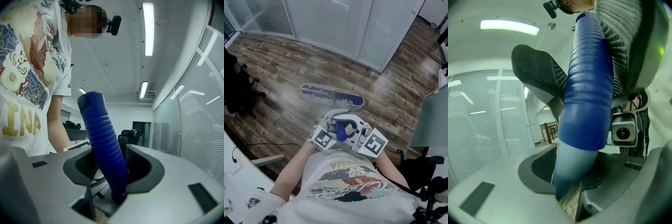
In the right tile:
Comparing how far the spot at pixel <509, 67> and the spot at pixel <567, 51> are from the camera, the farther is the spot at pixel <567, 51>.
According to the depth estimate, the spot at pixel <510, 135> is 88.6 centimeters from the camera.
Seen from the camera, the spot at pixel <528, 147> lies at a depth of 100.3 centimeters.
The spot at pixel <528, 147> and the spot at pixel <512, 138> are 31.2 centimeters apart.
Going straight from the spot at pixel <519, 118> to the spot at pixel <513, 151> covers 55.7 centimeters.
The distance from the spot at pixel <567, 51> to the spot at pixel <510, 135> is 298.4 centimeters.
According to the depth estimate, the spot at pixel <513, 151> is 84.0 centimeters from the camera.
